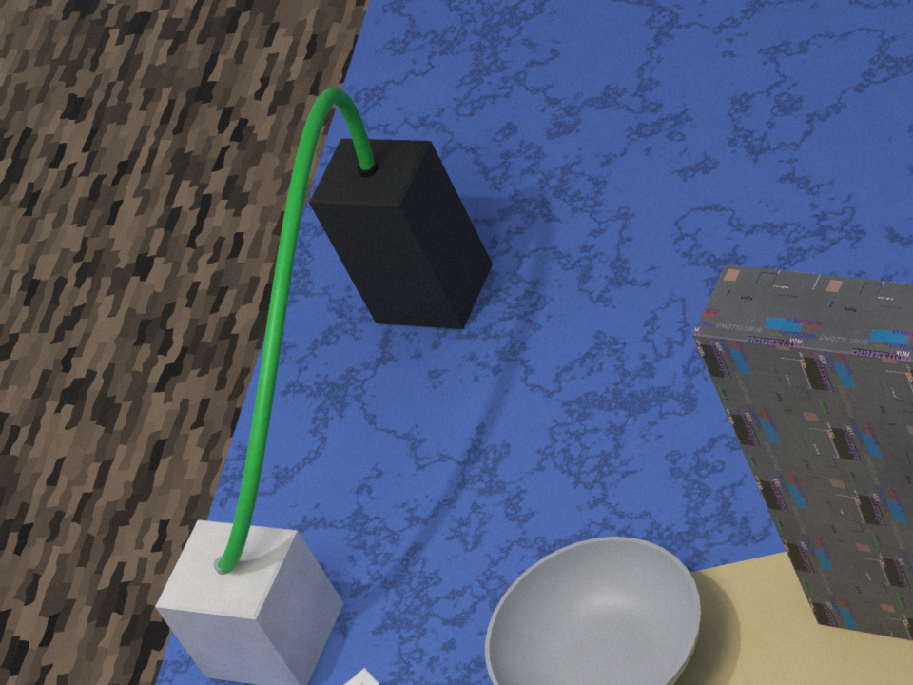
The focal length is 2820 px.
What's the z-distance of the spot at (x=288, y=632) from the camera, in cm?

I'd estimate 189 centimeters.

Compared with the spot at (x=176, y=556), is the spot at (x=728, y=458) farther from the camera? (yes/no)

No

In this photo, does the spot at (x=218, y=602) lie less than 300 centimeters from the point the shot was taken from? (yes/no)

Yes

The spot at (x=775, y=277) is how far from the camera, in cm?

That's 161 centimeters.

